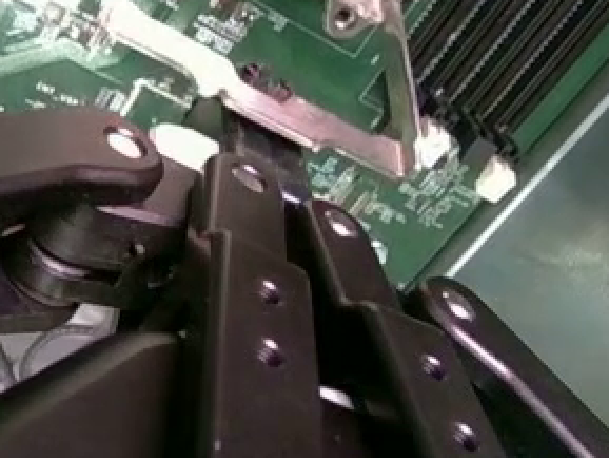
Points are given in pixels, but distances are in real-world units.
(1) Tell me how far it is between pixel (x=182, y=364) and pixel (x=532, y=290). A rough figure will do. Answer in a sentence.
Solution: As the crow flies, pixel (x=182, y=364) to pixel (x=532, y=290) is 140 millimetres.
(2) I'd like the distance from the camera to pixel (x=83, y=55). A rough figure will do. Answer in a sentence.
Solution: The range from the camera to pixel (x=83, y=55) is 193 millimetres.
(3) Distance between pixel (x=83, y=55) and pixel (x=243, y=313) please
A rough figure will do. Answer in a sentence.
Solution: The direct distance between pixel (x=83, y=55) and pixel (x=243, y=313) works out to 124 millimetres.
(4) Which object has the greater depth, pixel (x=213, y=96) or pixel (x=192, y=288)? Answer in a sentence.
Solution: Comparing pixel (x=192, y=288) and pixel (x=213, y=96), the more distant object is pixel (x=213, y=96).
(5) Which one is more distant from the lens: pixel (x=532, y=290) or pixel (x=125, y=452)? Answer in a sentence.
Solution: Seen from the camera, of pixel (x=532, y=290) and pixel (x=125, y=452) the further one is pixel (x=532, y=290).
